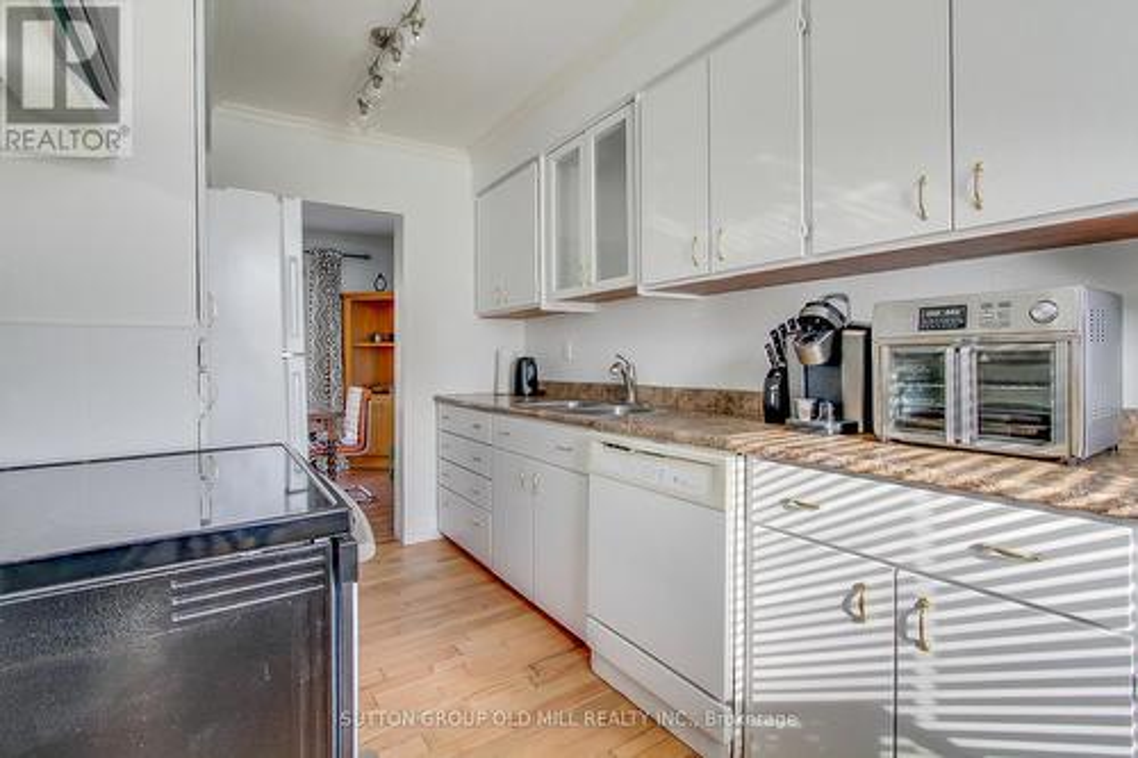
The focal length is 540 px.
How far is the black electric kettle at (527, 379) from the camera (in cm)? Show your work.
Endpoints: (525, 356), (525, 397)
Physical size ≈ 26.0 cm
Apparent size = 397 - 356 = 41 px
Distance from the camera = focal length * physical size / apparent size = 540 * 26.0 / 41 = 342.4 cm
